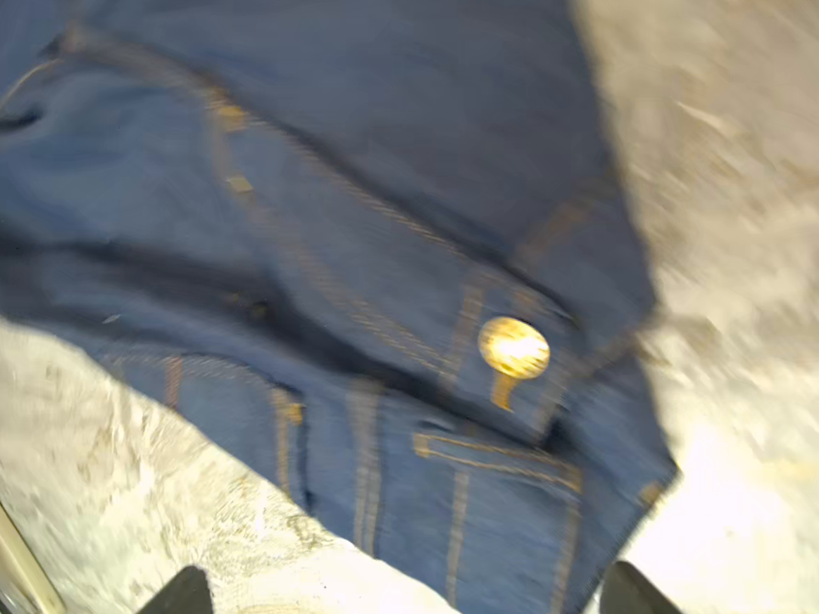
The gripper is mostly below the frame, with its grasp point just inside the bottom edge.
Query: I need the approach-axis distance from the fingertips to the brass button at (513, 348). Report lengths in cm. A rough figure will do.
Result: The approach-axis offset between the TCP and the brass button at (513, 348) is 10 centimeters.
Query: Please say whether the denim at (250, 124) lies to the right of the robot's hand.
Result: no
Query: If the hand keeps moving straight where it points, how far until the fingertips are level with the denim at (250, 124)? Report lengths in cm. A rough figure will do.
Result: The approach-axis offset between the TCP and the denim at (250, 124) is 17 centimeters.
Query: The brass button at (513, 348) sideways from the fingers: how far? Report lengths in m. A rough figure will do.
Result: To be in line with the brass button at (513, 348), the fingertips should slide 0.04 meters right.
